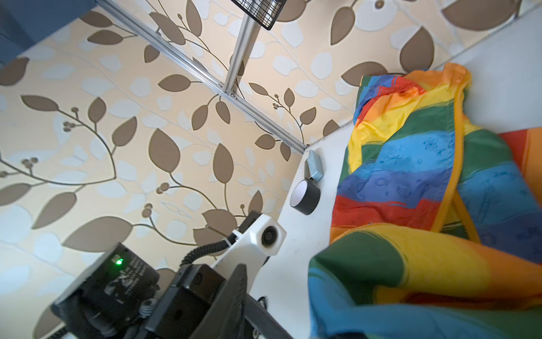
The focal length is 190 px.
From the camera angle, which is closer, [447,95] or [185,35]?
[447,95]

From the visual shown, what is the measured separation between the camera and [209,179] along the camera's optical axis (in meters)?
0.721

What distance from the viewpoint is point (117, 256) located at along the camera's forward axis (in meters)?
0.175

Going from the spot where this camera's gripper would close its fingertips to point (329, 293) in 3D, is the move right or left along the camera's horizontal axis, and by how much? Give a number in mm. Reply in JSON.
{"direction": "right", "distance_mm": 20}

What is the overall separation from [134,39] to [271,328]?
97.5cm

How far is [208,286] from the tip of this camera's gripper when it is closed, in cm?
8.6

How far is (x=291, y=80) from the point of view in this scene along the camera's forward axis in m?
0.641

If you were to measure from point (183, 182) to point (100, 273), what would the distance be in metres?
0.550

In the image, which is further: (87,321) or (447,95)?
(447,95)

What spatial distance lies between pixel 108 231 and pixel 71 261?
3.82 inches

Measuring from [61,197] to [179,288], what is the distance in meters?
0.674

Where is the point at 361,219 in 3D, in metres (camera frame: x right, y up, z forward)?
(0.134, -0.083, 0.306)

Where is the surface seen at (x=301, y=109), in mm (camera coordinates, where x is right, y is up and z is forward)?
(90, 199, 725)

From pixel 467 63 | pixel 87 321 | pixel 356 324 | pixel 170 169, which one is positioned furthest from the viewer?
pixel 170 169

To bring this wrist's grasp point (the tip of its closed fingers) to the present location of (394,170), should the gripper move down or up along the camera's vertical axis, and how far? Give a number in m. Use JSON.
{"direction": "up", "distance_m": 0.041}

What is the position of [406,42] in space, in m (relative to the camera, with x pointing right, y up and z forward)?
(0.290, 0.258, 0.427)

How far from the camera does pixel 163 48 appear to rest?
2.441 ft

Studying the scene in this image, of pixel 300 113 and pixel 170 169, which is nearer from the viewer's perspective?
pixel 170 169

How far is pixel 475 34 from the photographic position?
0.370 metres

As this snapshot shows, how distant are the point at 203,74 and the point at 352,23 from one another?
588 millimetres

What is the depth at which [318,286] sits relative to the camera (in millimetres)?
76

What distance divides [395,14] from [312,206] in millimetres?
453

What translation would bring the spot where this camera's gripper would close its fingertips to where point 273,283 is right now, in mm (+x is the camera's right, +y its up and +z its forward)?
(-11, -259, 435)

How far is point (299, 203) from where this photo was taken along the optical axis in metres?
0.532

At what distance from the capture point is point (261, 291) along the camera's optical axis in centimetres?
55.6

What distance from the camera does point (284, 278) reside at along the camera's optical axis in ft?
1.630

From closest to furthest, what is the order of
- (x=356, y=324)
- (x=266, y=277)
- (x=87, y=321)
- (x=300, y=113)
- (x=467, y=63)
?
(x=356, y=324), (x=87, y=321), (x=467, y=63), (x=266, y=277), (x=300, y=113)
